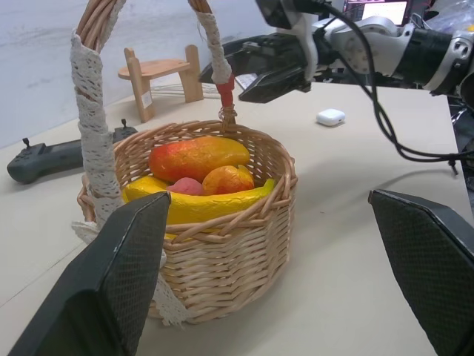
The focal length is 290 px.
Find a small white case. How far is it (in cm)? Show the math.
Location: (331, 116)
Opposite edges: (316, 117), (345, 117)
Apparent size = 345 - 316 = 29 px
True size ≈ 5.7 cm
Distance from the camera = focal length × true size / apparent size = 290 × 5.7 / 29 = 57.0 cm
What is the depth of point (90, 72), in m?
0.15
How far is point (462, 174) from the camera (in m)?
0.41
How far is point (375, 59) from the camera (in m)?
0.32
